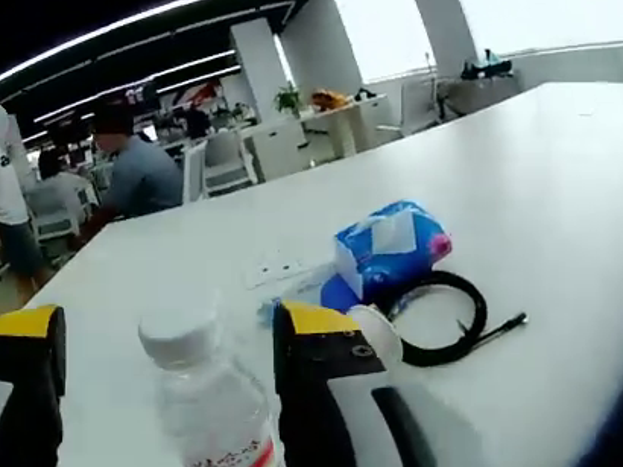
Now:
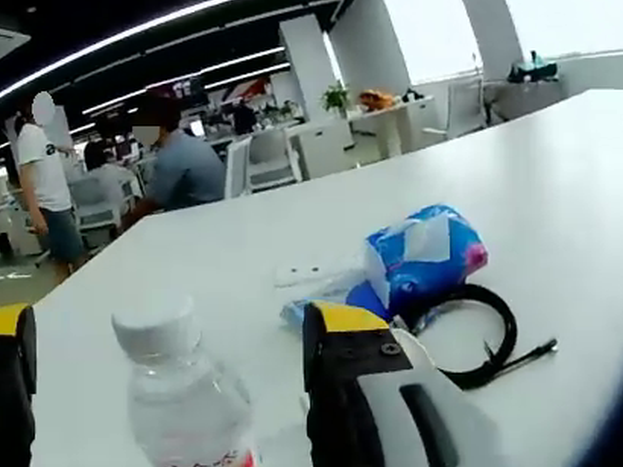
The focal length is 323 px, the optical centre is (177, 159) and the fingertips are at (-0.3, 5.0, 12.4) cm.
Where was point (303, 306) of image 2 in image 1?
[274, 306]
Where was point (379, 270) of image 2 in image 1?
[349, 263]
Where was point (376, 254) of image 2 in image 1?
[346, 250]
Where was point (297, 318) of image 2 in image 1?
[270, 317]
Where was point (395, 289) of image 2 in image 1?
[368, 280]
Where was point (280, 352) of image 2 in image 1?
[262, 348]
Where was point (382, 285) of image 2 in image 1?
[354, 277]
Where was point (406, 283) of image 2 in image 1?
[377, 274]
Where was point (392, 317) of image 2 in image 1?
[367, 306]
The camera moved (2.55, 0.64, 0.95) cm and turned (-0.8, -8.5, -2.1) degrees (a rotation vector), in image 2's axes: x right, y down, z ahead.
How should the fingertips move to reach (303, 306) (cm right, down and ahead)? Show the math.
Same point in image 1: (274, 306)
Lens distortion: too large to triangulate
Depth ≈ 31.3 cm
Right of the camera ≈ 14.0 cm
Down from the camera ≈ 16.3 cm
From the fingertips = (right, down, depth) − fingertips = (14.0, 16.3, 31.3) − (-0.3, 5.0, 12.4) = (14.3, 11.3, 18.9) cm
Would the fingertips close on that exact spot? no
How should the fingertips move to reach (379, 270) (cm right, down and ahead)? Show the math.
Same point in image 1: (349, 263)
Lens distortion: too large to triangulate
Depth ≈ 27.3 cm
Right of the camera ≈ 21.0 cm
Down from the camera ≈ 11.4 cm
From the fingertips = (right, down, depth) − fingertips = (21.0, 11.4, 27.3) − (-0.3, 5.0, 12.4) = (21.3, 6.4, 14.9) cm
Would the fingertips close on that exact spot? no
